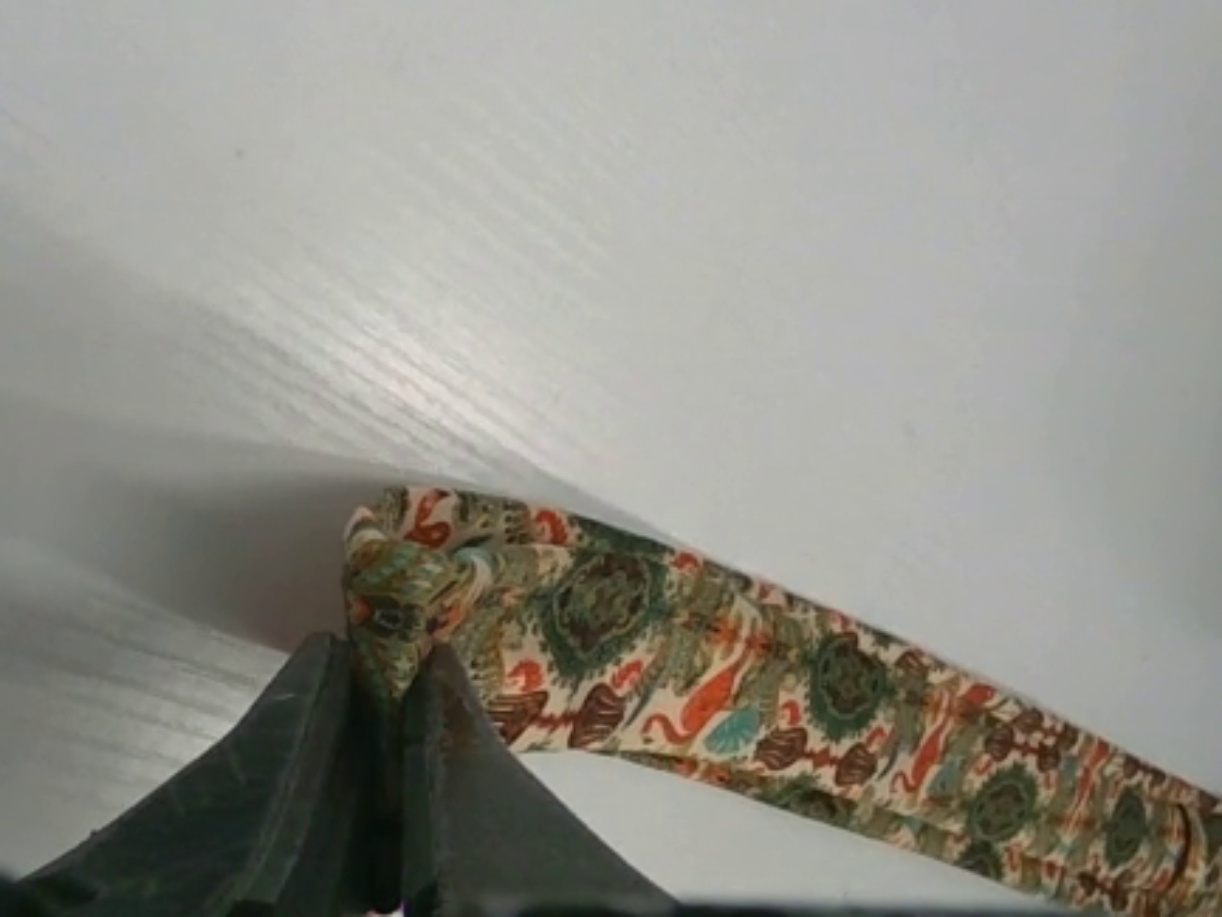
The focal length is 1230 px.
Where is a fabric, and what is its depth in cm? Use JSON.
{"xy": [650, 658], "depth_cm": 23.8}
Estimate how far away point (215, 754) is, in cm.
10.3
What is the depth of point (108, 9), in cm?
14.5
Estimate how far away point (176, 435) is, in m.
0.166
